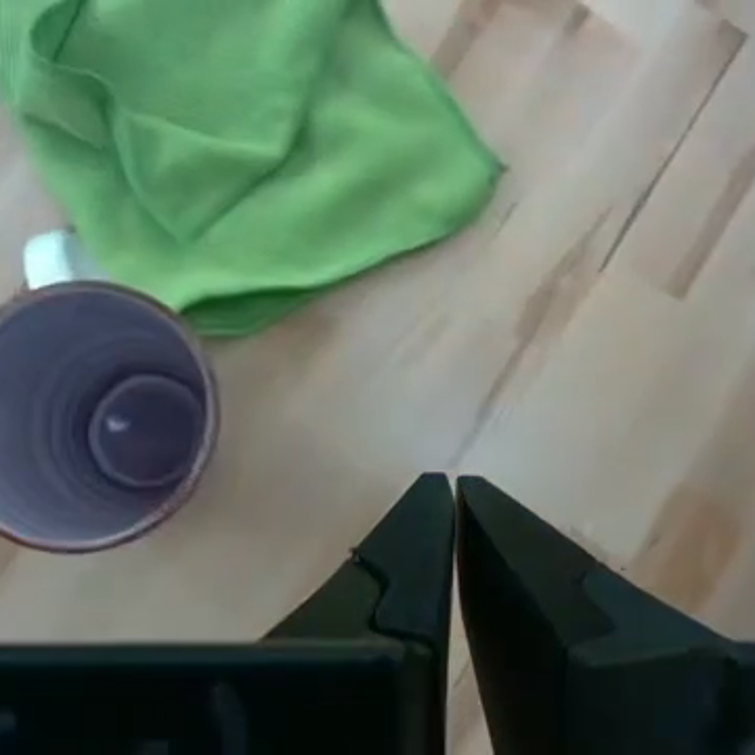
the purple cup fingertip range - 23 cm
delta to the green cloth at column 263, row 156 (gripper frame) - left by 7 cm, up by 5 cm and forward by 24 cm
